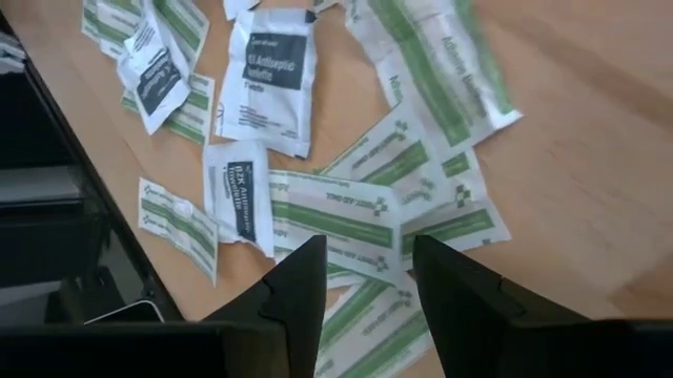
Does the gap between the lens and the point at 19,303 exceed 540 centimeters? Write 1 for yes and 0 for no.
0

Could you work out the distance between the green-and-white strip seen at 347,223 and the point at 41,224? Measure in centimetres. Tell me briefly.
I'd say 275.3 centimeters.

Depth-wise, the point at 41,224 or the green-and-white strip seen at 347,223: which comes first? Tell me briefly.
The green-and-white strip seen at 347,223.

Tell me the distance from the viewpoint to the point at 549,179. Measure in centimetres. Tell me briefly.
9.0 centimeters, roughly.

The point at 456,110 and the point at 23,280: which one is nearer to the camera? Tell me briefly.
The point at 456,110, I think.

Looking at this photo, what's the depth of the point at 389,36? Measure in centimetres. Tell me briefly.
Estimated at 10.9 centimeters.

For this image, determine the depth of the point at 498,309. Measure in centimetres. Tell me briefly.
Close to 6.0 centimeters.

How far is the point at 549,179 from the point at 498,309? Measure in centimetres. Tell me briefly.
Straight line: 4.7 centimeters.

